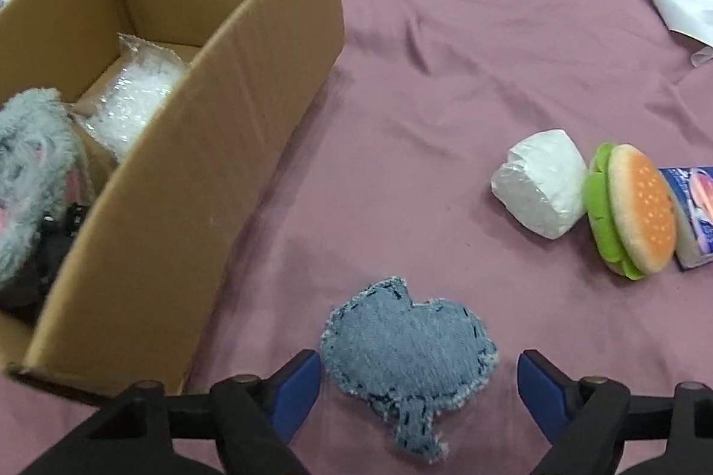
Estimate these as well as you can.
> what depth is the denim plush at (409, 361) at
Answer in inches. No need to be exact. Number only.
6
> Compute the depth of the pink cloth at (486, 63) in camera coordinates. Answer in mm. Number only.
241
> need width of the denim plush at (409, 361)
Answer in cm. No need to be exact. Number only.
6
